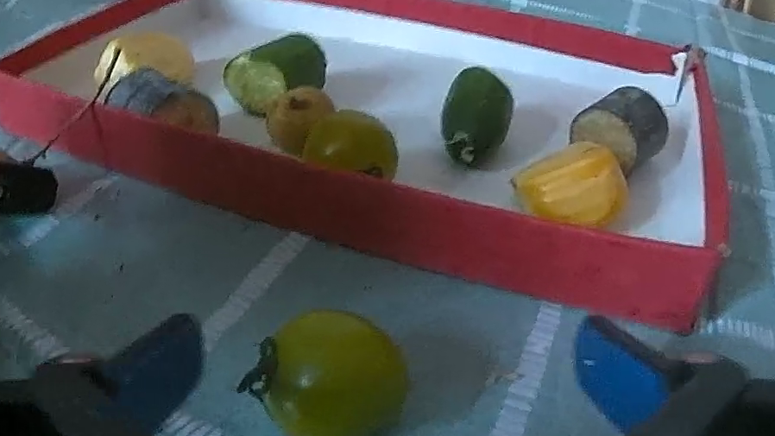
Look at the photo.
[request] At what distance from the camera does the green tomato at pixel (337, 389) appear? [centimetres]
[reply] 14.1 cm
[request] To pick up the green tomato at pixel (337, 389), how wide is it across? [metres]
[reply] 0.036 m
